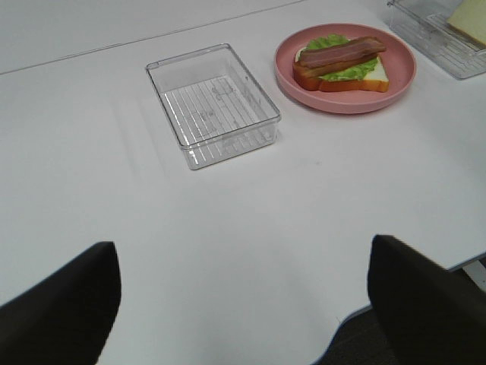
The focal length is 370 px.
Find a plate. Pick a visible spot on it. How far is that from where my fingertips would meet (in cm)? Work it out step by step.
Where the fingertips would meet: pixel (241, 264), depth ≈ 12.1 cm
Plate: pixel (399, 60), depth ≈ 58.4 cm
Forward = object depth − fingertip depth = 58.4 − 12.1 = 46.3 cm
Right of the fingertips ≈ 24.3 cm
Down from the fingertips ≈ -19.4 cm
Straight-line distance = √(forward² + right² + down²) = √(46.3² + 24.3² + (-19.4)²) = 55.8 cm
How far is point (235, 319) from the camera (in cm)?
35.1
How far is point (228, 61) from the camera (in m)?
0.582
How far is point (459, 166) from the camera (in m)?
0.463
